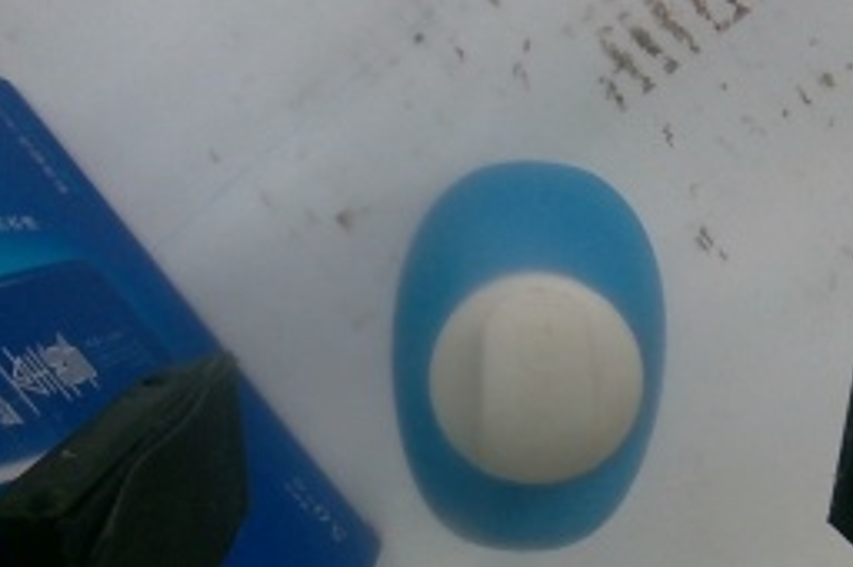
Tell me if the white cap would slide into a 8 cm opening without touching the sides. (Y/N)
Y
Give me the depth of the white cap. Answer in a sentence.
I'd estimate 10.5 cm.
